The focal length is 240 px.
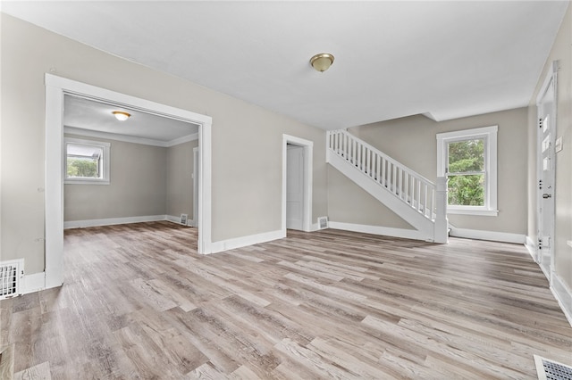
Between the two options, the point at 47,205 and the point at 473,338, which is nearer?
the point at 473,338

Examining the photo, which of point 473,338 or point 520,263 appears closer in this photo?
point 473,338

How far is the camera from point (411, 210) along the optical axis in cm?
475

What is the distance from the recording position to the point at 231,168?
391cm

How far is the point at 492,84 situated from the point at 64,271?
5.99 m

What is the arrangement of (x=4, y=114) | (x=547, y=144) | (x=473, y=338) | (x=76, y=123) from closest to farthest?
(x=473, y=338)
(x=4, y=114)
(x=547, y=144)
(x=76, y=123)

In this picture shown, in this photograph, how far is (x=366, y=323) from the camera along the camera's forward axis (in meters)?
1.72

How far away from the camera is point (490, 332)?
5.30 feet

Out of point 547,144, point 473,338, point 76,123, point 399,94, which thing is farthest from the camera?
point 76,123

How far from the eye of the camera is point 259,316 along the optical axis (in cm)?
183

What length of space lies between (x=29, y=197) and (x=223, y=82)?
2441 mm

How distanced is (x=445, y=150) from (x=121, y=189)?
8.20m

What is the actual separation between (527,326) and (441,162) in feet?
13.9

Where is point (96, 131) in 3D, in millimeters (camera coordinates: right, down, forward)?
(-4850, -1502, 6211)

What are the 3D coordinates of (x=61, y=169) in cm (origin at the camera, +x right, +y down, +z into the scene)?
(-222, -20, 239)

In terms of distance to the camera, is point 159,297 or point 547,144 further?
point 547,144

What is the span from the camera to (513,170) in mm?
4570

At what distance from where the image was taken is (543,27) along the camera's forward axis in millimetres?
2207

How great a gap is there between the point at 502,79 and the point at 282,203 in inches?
150

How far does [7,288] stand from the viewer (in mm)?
2098

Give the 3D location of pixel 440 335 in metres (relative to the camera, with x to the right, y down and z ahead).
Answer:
(1.00, 0.95, 1.58)

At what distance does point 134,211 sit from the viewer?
6.91m

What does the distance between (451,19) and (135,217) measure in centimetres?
782
